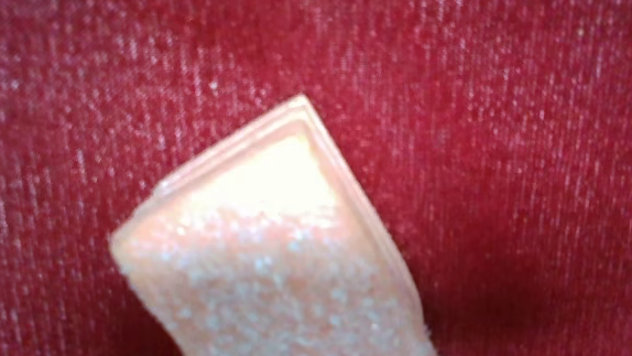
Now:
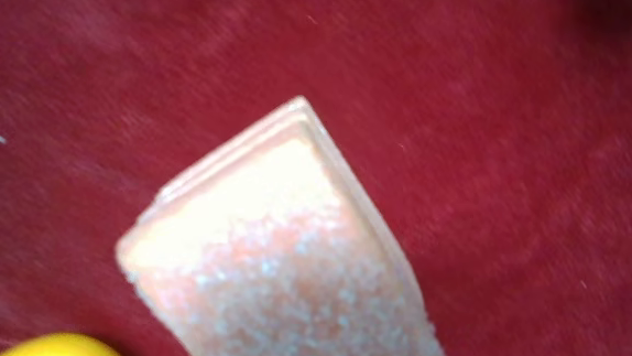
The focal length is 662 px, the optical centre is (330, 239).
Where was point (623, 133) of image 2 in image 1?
out of view
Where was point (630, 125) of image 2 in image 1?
out of view
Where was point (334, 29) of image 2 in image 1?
out of view
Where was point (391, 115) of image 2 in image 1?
out of view
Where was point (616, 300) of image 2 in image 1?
out of view
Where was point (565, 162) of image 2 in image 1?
out of view
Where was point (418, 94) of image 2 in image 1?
out of view
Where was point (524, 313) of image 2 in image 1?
out of view
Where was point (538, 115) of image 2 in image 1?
out of view
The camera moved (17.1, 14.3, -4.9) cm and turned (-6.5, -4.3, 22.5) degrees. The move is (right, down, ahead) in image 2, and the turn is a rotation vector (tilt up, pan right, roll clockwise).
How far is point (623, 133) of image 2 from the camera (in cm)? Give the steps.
In image 1: out of view, so can't triangulate
Depth: about 25.0 cm
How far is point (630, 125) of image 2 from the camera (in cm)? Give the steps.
In image 1: out of view, so can't triangulate
Depth: about 24.9 cm
